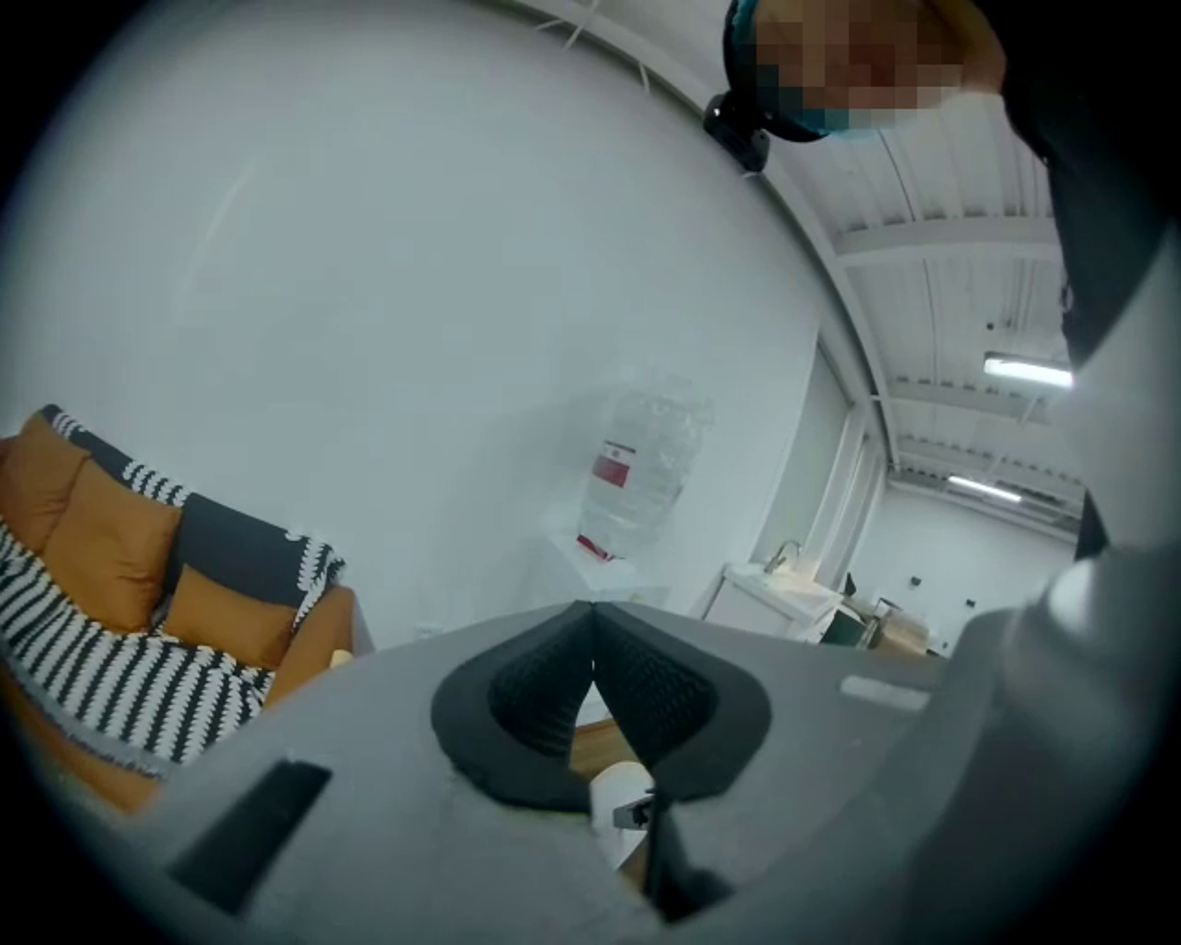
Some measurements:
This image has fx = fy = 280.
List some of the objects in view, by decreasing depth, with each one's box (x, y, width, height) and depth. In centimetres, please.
- white cabinet: [705, 567, 135, 75]; 122.9 cm
- clear plastic water bottle: [579, 378, 131, 181]; 67.7 cm

